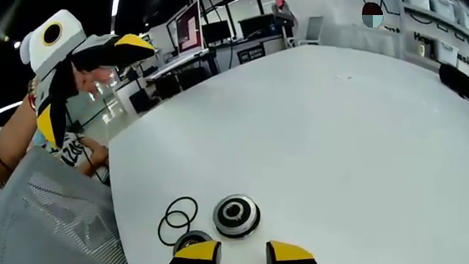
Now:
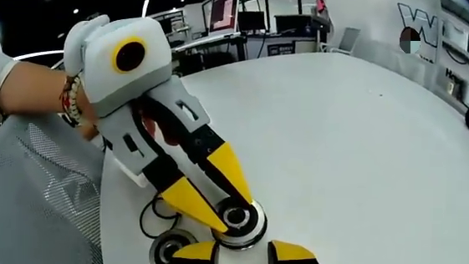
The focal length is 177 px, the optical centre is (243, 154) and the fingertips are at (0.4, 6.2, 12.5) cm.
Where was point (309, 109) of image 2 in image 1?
[285, 108]
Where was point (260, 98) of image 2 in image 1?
[238, 107]
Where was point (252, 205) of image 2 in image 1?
[244, 199]
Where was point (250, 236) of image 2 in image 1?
[245, 224]
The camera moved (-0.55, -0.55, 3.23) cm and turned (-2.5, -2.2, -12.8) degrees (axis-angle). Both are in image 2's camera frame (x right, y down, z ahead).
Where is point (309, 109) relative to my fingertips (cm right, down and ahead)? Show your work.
In image 1: (285, 108)
Lens distortion: small
Corrected for the turn = (285, 108) rotated by (2.5, 2.2, 12.8) degrees = (303, 111)
Shift in x = 303 - 309 = -6 px, too small to triangulate
Estimated depth ≈ 27.7 cm
Right of the camera ≈ 11.1 cm
Down from the camera ≈ -7.5 cm
Offset = (right, down, depth) - fingertips = (11.1, -7.5, 27.7) - (0.4, 6.2, 12.5) = (10.7, -13.7, 15.2) cm
Between the fingers? no
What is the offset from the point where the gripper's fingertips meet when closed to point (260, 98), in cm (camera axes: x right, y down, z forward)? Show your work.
In image 1: (238, 107)
Lens distortion: small
Corrected for the turn = (238, 107) rotated by (2.5, 2.2, 12.8) degrees = (256, 99)
Shift in x = 256 - 260 = -4 px, too small to triangulate
Estimated depth ≈ 32.3 cm
Right of the camera ≈ 3.1 cm
Down from the camera ≈ -10.7 cm
Offset = (right, down, depth) - fingertips = (3.1, -10.7, 32.3) - (0.4, 6.2, 12.5) = (2.7, -16.9, 19.8) cm
Between the fingers? no
